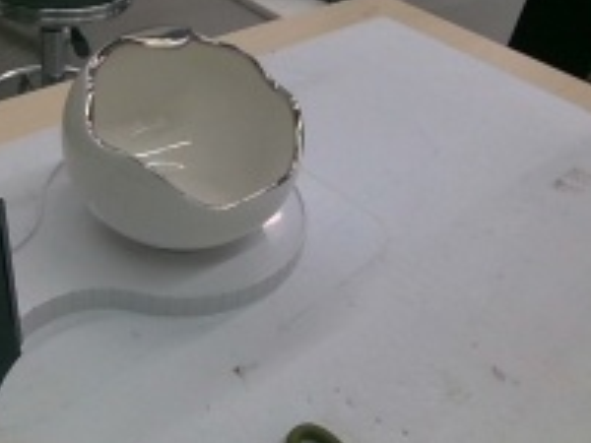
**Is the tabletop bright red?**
No, the tabletop is white.

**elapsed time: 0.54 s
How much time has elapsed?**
The elapsed time is 0.54 s.

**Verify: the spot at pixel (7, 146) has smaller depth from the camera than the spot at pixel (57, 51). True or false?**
True

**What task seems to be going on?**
The task isn't clear from this one photo, though it may involve handling the items on the table.

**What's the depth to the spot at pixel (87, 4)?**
About 115.8 centimetres

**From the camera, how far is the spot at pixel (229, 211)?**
About 32.6 centimetres

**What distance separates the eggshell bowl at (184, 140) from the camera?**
About 39.7 centimetres

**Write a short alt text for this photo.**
A cream, round vessel with a wavy silver rim sits near a curved white stand on a worn white tabletop.

